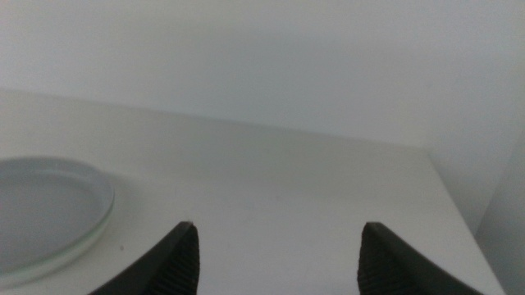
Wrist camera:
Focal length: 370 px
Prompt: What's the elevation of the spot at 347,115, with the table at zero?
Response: Its height is 3.6 centimeters.

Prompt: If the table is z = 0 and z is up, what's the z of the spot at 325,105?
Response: Its height is 4.9 centimeters.

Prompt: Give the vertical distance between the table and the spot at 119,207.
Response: Its height is 0.0 centimeters.

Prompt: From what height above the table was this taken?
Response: The camera is at 26.0 centimeters.

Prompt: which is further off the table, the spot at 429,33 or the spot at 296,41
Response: It's the spot at 429,33.

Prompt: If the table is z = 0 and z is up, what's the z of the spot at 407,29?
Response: Its height is 18.1 centimeters.

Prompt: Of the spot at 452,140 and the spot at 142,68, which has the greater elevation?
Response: The spot at 142,68 is higher.

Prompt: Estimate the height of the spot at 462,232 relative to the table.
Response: Its height is 0.0 centimeters.

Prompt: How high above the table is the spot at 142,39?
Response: Its height is 11.9 centimeters.

